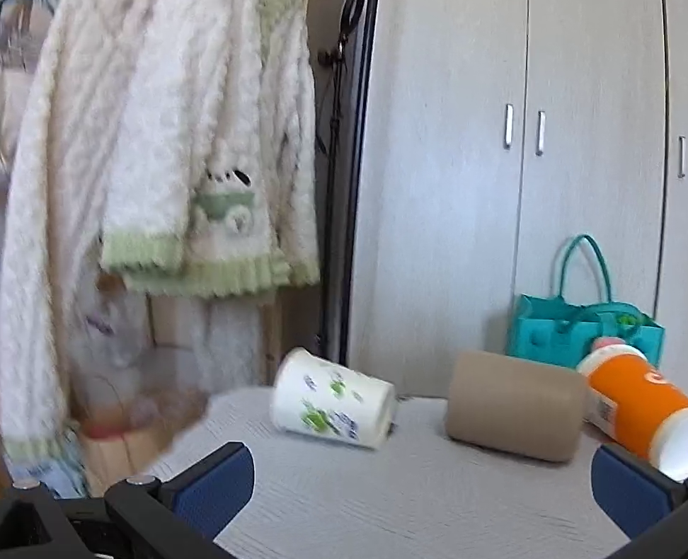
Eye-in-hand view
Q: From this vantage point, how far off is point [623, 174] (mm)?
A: around 1033 mm
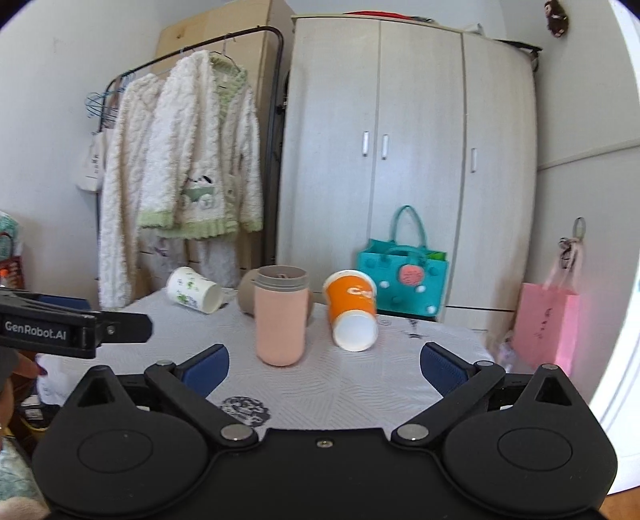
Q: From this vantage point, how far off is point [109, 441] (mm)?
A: around 43 mm
